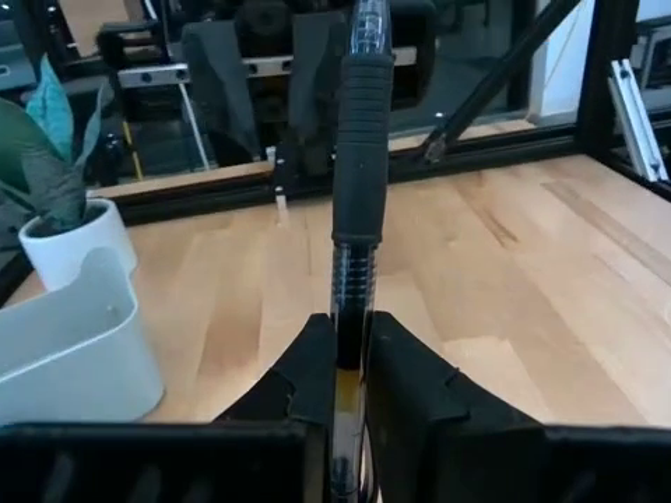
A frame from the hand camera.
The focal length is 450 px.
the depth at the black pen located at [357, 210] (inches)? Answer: 3.5 inches.
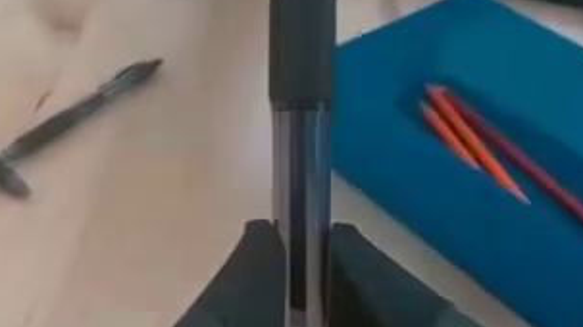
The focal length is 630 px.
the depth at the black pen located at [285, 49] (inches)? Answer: 3.7 inches.
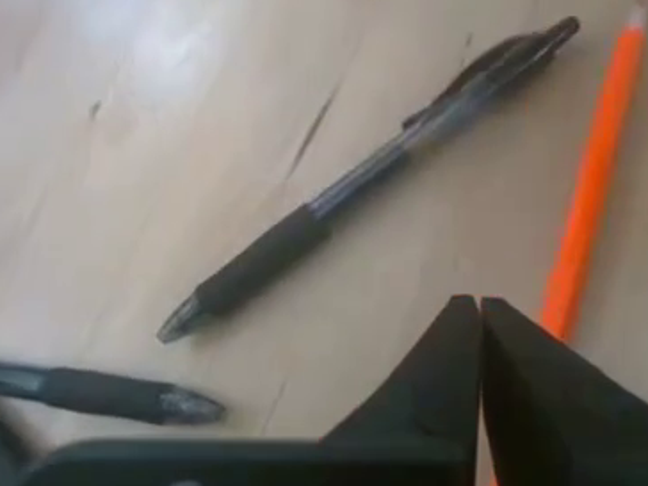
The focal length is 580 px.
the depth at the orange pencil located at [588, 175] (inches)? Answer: 5.3 inches.
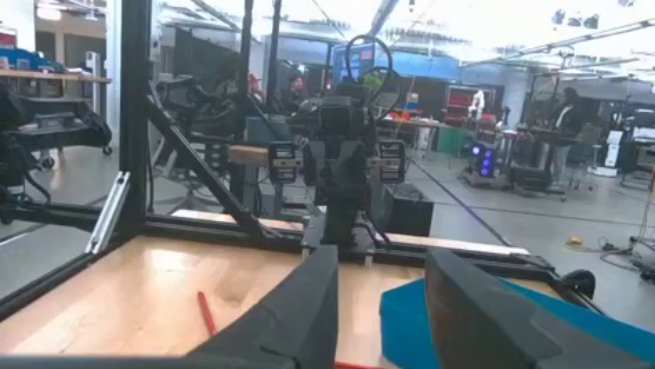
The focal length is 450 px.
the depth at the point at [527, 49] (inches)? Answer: 187.5 inches.
